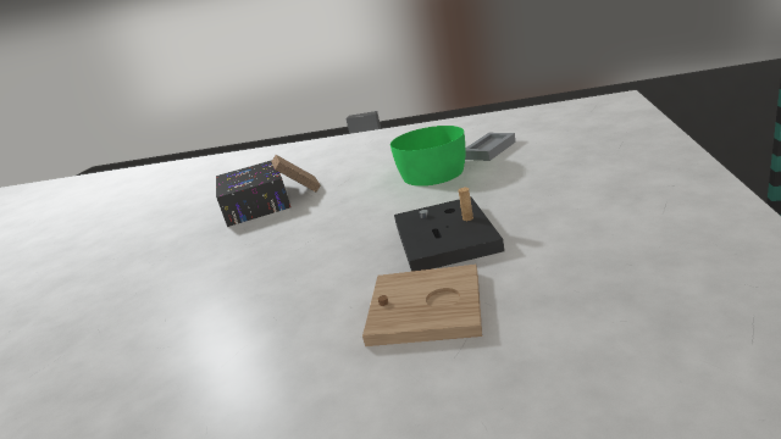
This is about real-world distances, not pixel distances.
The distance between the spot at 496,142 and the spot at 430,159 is 7.4 inches.
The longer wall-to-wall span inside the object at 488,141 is 3.0 inches.
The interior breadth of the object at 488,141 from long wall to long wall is 1.4 inches.
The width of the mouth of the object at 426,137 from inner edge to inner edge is 4.7 inches.
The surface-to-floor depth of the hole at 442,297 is 0.2 inches.
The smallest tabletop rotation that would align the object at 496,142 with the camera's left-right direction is 50°.
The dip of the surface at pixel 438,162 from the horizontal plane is 83°.
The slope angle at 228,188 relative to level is 2°.
